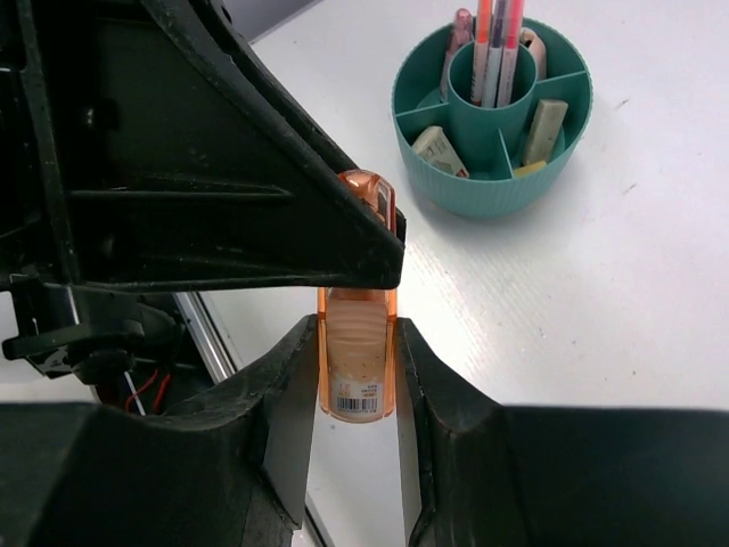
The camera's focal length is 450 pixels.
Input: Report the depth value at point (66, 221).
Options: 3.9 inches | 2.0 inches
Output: 3.9 inches
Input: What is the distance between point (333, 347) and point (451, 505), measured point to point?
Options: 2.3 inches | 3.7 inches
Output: 3.7 inches
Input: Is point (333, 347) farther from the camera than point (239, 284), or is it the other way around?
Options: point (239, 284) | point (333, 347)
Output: point (333, 347)
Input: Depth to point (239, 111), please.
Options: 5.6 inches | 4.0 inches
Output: 4.0 inches
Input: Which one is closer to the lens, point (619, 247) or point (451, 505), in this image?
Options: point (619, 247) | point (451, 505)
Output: point (451, 505)
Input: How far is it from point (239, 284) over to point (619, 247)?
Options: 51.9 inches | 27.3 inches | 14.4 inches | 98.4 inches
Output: 14.4 inches
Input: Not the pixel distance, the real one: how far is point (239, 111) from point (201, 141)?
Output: 0.5 inches.
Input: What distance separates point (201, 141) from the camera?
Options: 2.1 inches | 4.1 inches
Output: 4.1 inches
